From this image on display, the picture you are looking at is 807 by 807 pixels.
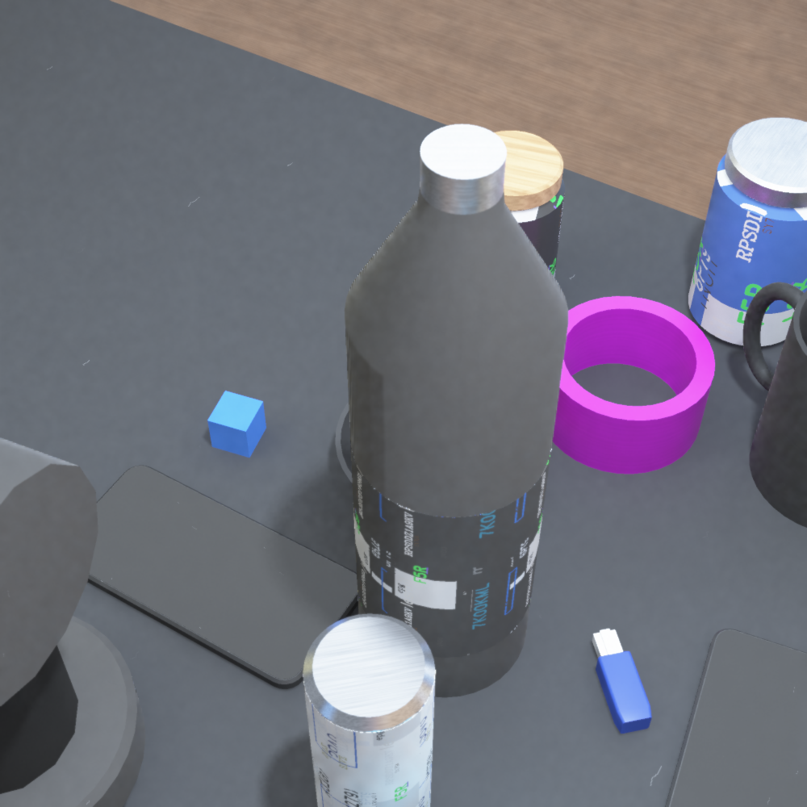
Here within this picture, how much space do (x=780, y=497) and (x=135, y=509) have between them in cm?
35.8

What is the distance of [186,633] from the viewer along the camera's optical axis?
2.245 feet

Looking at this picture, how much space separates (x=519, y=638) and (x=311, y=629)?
0.107m

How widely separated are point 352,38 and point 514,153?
5.228 ft

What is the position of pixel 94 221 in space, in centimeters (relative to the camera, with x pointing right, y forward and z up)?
(-21.1, 90.1, 12.4)

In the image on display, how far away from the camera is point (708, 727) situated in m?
0.648

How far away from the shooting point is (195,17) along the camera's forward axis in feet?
7.665

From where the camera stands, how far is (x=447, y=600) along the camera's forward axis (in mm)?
599

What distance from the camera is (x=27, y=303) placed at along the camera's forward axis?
0.850 meters

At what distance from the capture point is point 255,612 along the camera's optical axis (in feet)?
2.265

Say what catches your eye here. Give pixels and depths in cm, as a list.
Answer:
- mug (782,406): 70.2 cm
- bottle (453,413): 49.9 cm

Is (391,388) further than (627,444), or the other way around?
(627,444)

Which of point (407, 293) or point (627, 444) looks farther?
point (627, 444)

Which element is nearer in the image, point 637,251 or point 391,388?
point 391,388

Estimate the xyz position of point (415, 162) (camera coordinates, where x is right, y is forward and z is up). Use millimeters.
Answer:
(8, 942, 172)

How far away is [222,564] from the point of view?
0.710 metres

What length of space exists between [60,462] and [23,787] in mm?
187

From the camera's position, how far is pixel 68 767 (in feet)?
1.987
